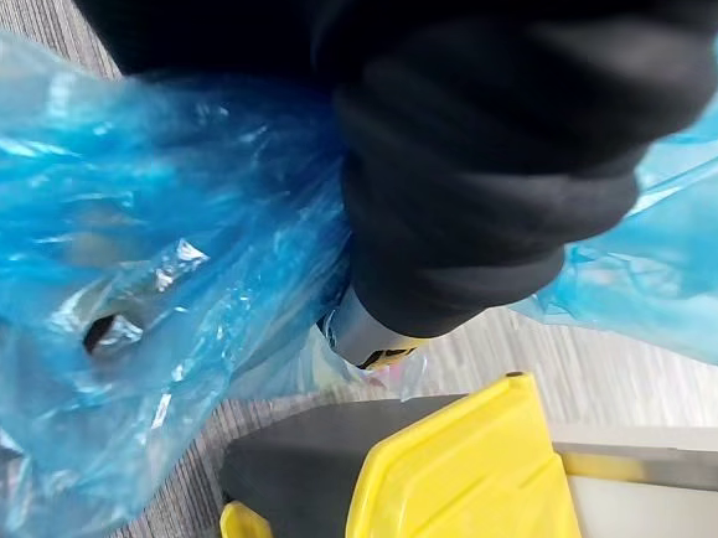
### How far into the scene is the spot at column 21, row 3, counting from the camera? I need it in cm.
61.1 centimetres

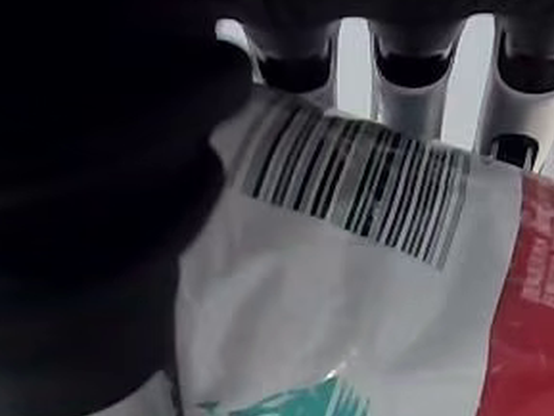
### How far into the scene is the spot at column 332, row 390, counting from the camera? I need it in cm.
7.6 centimetres

